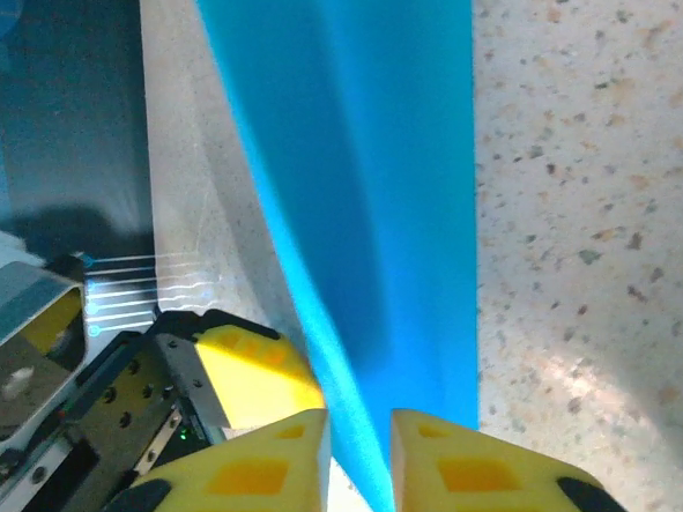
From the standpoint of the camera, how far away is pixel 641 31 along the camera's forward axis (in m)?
0.082

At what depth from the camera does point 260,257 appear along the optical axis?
27.0 cm

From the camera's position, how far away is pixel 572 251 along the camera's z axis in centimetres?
9.8

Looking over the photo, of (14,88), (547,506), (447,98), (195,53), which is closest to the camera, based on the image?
(547,506)

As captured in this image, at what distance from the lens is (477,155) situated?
11.9 centimetres

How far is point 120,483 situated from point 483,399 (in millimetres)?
163

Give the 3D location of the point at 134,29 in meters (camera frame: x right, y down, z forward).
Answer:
(-0.287, -0.315, 0.636)

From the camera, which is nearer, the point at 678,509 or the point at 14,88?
the point at 678,509

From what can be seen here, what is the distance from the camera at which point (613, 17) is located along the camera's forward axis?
0.086 metres

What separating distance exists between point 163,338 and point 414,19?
0.171 m

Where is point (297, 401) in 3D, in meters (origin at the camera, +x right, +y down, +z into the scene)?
(-0.020, 0.068, 0.209)

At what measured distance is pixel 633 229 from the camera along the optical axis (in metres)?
0.086

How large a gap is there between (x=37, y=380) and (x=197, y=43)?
289 mm

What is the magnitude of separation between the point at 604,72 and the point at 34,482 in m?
0.215

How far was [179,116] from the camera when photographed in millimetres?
432

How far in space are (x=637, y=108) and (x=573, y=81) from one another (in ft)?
0.050

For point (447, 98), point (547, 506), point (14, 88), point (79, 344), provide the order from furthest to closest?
point (14, 88) > point (79, 344) > point (447, 98) > point (547, 506)

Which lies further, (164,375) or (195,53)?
(195,53)

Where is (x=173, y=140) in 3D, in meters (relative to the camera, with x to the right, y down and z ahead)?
(-0.170, -0.117, 0.465)

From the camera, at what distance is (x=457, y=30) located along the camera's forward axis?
0.117m

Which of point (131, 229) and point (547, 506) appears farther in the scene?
point (131, 229)

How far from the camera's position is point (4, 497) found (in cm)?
15.4

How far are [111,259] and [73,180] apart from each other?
12.4 centimetres
